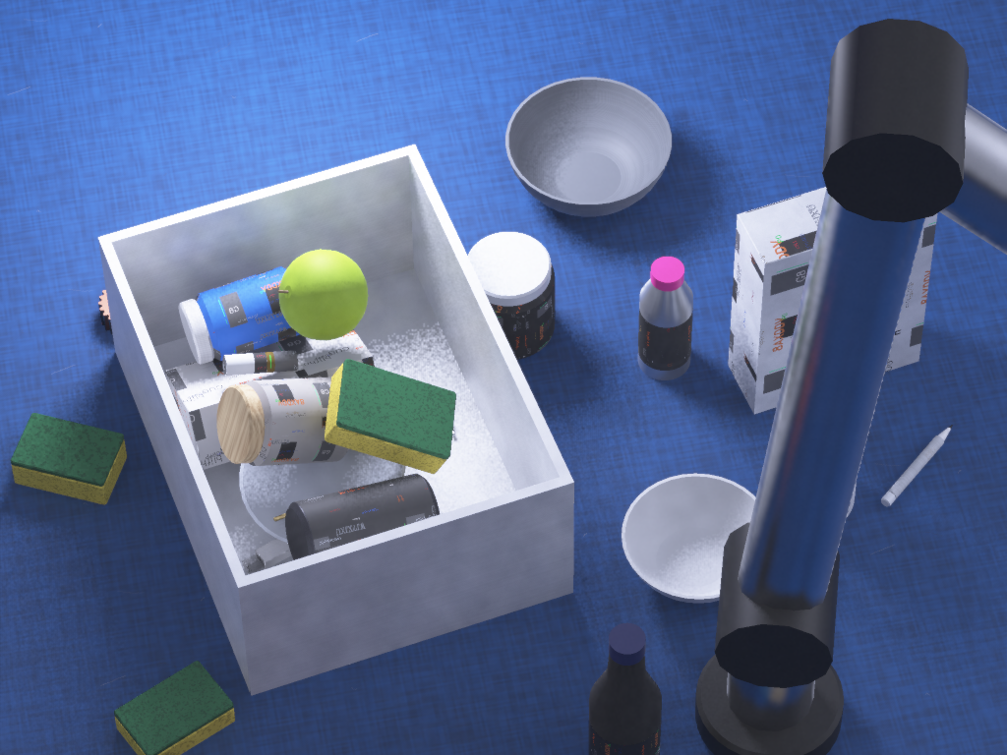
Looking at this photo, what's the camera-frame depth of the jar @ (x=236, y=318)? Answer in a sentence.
That's 346 cm.
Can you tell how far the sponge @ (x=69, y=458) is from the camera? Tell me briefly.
Maybe 347 cm.
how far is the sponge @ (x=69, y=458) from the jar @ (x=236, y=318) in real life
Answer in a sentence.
I get 20 cm.
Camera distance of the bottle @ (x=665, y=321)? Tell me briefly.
Close to 349 cm.
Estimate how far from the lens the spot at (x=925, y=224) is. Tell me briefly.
Looks like 340 cm.
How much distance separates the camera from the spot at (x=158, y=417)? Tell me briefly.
Looks like 341 cm.
